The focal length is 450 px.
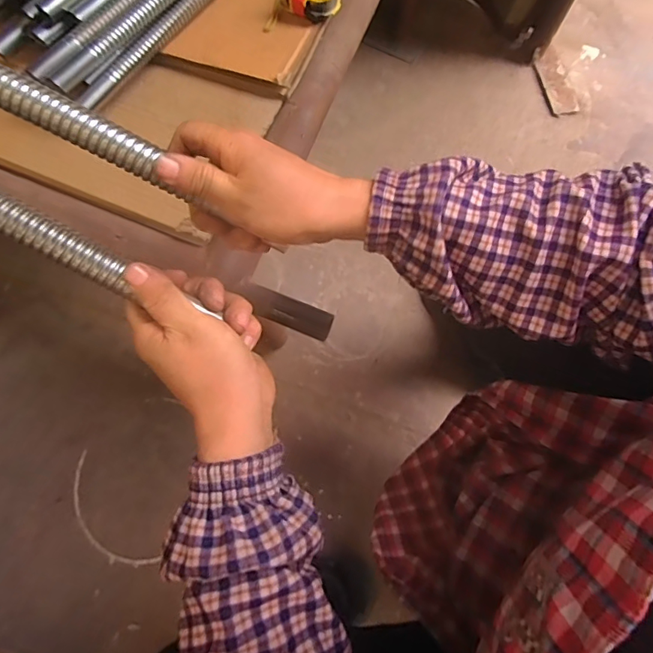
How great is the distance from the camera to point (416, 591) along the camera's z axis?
48.5cm

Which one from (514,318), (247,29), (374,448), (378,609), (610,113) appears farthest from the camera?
(610,113)

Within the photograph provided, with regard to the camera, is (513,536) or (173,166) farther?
(513,536)

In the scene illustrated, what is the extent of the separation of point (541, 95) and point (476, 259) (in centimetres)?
89.3

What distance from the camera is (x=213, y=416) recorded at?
0.940 feet

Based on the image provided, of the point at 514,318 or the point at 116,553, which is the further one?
the point at 116,553

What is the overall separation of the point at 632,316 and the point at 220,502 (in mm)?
273

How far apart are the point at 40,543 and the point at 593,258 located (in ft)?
3.004

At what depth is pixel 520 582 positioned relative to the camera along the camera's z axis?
26.4 centimetres

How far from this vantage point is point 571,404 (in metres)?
0.379

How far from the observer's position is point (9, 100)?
0.844ft

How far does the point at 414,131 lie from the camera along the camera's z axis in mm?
894

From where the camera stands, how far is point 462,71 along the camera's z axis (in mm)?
961

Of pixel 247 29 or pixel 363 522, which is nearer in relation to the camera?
pixel 247 29

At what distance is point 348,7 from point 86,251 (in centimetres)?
46.8

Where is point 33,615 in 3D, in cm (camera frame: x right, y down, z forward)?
(-45.5, 43.8, 78.7)

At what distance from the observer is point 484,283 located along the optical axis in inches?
11.91

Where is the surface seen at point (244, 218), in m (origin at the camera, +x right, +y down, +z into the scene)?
(-0.052, -0.069, 0.274)

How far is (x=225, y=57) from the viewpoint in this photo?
0.493 m

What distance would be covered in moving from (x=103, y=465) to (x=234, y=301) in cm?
67.1

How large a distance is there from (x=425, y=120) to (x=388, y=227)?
75.1cm

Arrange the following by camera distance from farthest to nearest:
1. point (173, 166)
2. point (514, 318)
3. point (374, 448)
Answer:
point (374, 448), point (514, 318), point (173, 166)

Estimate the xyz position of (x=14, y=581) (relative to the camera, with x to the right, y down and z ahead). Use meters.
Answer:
(-0.497, 0.395, 0.798)
